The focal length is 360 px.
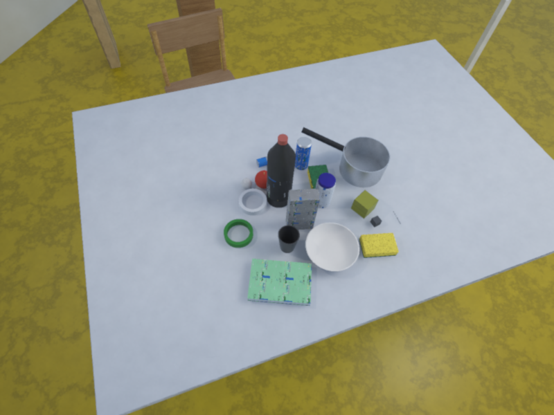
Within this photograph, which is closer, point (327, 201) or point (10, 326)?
point (327, 201)

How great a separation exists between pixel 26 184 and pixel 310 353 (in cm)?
209.6

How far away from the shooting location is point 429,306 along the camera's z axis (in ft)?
6.57

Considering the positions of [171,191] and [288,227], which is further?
[171,191]

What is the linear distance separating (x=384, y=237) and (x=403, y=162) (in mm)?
374

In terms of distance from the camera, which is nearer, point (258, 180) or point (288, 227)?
point (288, 227)

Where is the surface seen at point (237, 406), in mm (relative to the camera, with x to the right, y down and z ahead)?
(-188, 955, 1708)

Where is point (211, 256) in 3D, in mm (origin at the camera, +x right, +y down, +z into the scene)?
(-212, 161, 1156)

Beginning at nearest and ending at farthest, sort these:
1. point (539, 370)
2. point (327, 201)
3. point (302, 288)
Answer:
point (302, 288) → point (327, 201) → point (539, 370)

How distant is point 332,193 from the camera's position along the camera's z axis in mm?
1199

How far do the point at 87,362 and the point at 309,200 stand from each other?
1502 mm

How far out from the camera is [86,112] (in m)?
1.48

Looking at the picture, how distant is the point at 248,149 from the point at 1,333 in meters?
1.65

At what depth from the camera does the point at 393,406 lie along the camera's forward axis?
5.678ft

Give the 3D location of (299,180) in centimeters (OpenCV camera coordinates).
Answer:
(8.4, -10.0, 133.2)

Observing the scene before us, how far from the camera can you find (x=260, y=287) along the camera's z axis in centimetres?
108.4

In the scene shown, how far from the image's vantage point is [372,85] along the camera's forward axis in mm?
1638

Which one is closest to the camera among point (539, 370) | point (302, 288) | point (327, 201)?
point (302, 288)

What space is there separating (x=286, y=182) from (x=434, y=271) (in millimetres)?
560

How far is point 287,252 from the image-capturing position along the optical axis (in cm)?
116.8

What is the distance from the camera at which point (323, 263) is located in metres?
1.15

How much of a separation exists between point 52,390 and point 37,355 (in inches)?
7.94

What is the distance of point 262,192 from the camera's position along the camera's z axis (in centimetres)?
126.8
